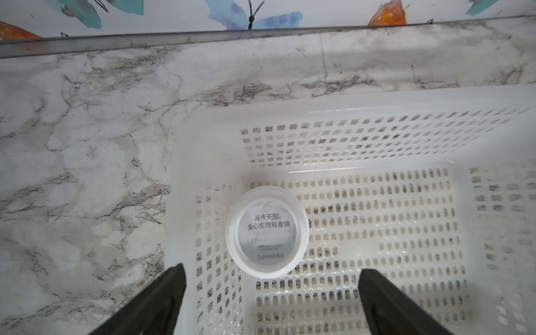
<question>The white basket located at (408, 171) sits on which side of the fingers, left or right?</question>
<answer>right</answer>
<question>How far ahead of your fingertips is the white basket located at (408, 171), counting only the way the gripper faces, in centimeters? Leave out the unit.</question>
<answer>15.1</answer>
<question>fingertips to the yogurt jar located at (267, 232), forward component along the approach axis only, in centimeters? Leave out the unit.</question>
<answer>5.3</answer>
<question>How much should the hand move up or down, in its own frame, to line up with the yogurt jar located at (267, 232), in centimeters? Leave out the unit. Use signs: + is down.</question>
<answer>2.3</answer>
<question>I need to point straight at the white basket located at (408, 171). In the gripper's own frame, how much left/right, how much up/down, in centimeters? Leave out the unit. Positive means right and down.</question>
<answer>17.7, 2.1</answer>
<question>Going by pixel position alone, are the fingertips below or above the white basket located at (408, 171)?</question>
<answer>below</answer>
